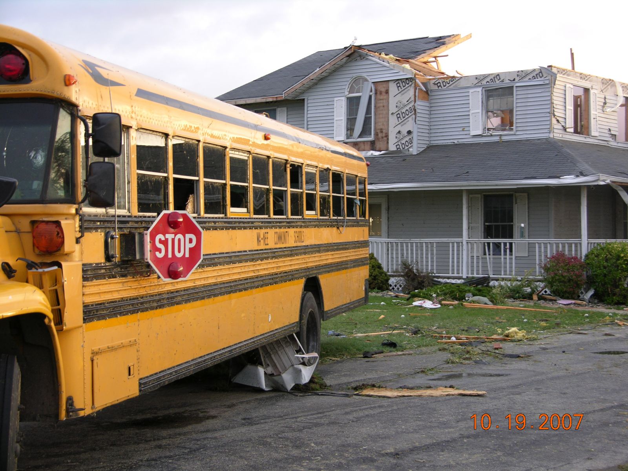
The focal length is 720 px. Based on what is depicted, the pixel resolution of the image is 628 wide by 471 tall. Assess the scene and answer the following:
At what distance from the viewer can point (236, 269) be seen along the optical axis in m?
7.23

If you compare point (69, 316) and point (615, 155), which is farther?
point (615, 155)

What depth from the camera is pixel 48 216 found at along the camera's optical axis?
14.9 ft

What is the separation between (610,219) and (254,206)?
56.9 ft

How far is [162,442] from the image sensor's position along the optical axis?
6055 mm

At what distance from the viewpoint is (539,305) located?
16.9 meters

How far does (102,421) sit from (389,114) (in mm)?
17224

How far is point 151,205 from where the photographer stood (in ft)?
18.8

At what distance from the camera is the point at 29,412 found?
14.9ft

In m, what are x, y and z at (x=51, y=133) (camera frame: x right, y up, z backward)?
(-1.69, 0.65, -4.64)

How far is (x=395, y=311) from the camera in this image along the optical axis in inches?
629

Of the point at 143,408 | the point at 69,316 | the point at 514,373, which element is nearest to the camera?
the point at 69,316

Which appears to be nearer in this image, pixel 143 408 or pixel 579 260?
pixel 143 408

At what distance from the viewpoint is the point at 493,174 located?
1934 cm

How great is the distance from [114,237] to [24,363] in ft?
3.47

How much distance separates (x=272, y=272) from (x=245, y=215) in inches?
39.8

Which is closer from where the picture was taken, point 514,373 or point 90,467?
point 90,467

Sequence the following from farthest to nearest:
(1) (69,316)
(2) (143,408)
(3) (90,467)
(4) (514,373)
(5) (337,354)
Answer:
(5) (337,354), (4) (514,373), (2) (143,408), (3) (90,467), (1) (69,316)

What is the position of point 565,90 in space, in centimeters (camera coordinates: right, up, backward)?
(739, 425, -2117)

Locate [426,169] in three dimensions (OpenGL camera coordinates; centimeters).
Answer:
(329, 193, -2100)

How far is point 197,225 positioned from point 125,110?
1.15 m

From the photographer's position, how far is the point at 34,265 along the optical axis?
4.44m

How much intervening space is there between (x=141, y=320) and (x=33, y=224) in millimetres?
1294
